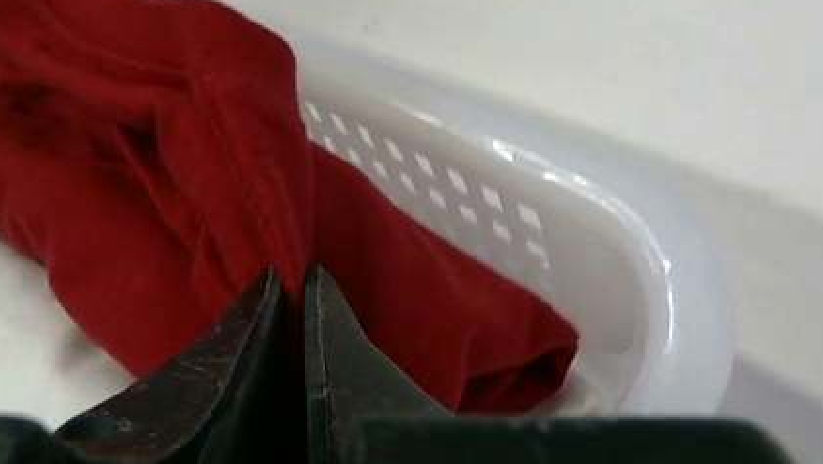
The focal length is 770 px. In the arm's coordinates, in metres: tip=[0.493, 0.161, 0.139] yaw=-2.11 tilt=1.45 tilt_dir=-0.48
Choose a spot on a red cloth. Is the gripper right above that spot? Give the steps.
Red cloth: pixel (120, 134)
Spot straight below the gripper: (498, 437)
Error right in the image ≈ -0.057 m
Error up in the image ≈ 0.058 m
Image right, in the arm's axes = (cos(yaw), sin(yaw)) = (cos(-2.11), sin(-2.11)) = (-0.513, -0.858)
Image up, in the arm's axes = (-sin(yaw), cos(yaw)) = (0.858, -0.513)
Move = error right × image right + error up × image up = -0.057 × (-0.513, -0.858) + 0.058 × (0.858, -0.513) = (0.079, 0.019) m
Target = tip + move = (0.493, 0.161) + (0.079, 0.019) = (0.572, 0.180) m
Length of the move = √(0.079² + 0.019²) = 0.081 m
Lined up (within 0.02 m)? 0.081 ≥ 0.02, so no
